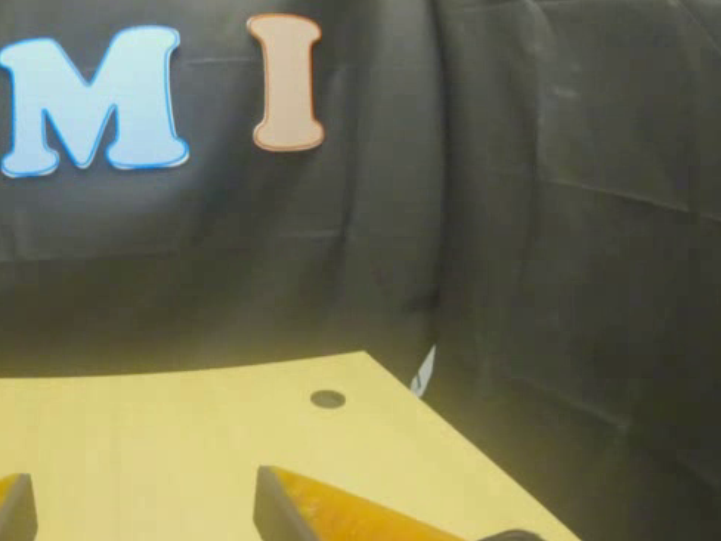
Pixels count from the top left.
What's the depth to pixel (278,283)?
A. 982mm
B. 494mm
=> A
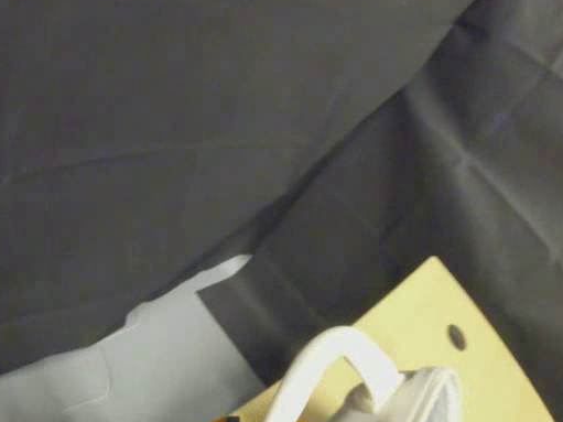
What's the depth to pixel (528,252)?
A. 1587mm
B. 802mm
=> B
